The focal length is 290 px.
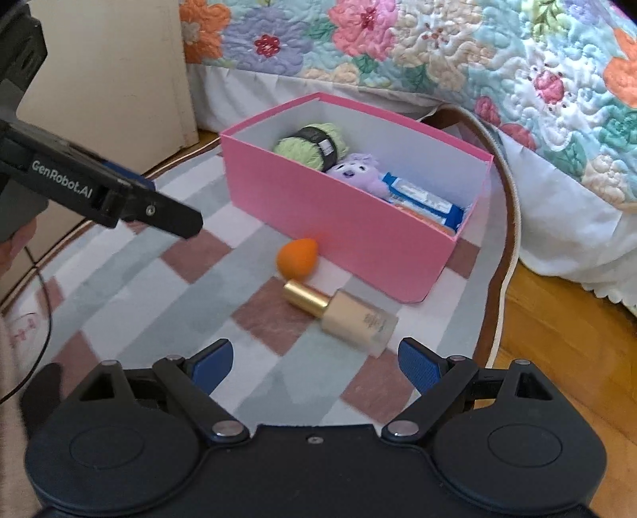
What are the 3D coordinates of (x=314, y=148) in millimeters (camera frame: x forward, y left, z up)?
(368, 0, 169)

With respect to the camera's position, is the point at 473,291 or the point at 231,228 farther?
the point at 231,228

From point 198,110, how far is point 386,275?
1.654 ft

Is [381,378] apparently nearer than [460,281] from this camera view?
Yes

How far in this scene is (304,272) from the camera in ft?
0.99

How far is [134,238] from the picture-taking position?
34.9cm

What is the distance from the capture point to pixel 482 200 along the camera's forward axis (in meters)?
0.37

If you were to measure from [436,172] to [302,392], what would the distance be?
13.15 inches

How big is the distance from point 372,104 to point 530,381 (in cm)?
49.7

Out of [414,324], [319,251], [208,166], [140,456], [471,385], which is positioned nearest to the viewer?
[140,456]

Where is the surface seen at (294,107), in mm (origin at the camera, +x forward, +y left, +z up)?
(382, 29, 245)

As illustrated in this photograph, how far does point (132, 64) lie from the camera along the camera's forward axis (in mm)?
303

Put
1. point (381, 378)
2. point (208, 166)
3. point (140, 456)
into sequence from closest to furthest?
point (140, 456)
point (381, 378)
point (208, 166)

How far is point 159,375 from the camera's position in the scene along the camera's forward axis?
7.3 centimetres

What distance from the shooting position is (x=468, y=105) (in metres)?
0.32

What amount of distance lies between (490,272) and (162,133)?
562 millimetres

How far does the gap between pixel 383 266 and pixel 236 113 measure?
421mm

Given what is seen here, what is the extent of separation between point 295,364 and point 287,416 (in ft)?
0.16

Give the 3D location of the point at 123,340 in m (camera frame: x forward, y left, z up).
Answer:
(0.262, 0.202, -0.067)

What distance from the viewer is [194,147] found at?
50.1cm

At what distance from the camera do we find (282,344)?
0.27 meters

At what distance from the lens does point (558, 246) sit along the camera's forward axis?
0.29m

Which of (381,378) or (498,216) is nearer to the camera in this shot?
(381,378)
